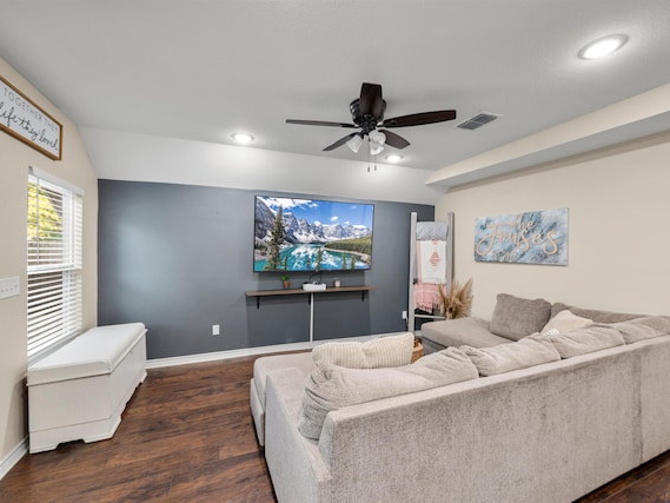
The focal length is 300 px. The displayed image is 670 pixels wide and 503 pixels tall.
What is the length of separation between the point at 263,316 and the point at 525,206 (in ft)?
11.8

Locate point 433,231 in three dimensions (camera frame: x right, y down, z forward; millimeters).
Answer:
(1522, -306, 4566)

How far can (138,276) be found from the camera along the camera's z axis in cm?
356

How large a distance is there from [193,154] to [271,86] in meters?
1.63

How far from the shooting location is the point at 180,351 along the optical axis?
12.2 feet

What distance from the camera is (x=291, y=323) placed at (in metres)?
4.23

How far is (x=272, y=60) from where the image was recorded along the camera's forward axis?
1866 mm

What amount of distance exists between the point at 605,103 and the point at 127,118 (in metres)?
4.01

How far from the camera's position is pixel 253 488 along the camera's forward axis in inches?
71.5

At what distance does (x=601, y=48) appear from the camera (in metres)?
1.67

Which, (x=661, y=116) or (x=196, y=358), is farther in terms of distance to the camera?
(x=196, y=358)

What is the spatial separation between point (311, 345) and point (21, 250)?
3.16 meters

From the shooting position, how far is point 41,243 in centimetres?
250

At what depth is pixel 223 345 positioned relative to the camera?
3899mm

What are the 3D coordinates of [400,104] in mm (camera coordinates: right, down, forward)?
(526, -1168, 2368)

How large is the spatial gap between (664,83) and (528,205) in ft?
5.25

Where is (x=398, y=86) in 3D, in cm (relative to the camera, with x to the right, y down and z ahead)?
(45, -117, 212)

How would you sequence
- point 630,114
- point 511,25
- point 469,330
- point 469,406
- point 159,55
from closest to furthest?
1. point 469,406
2. point 511,25
3. point 159,55
4. point 630,114
5. point 469,330

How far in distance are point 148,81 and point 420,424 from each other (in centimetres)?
266

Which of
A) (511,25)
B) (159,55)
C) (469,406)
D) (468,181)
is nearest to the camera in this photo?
(469,406)

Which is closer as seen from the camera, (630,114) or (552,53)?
(552,53)

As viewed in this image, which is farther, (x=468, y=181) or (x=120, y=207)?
(x=468, y=181)

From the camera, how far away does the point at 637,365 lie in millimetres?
1782
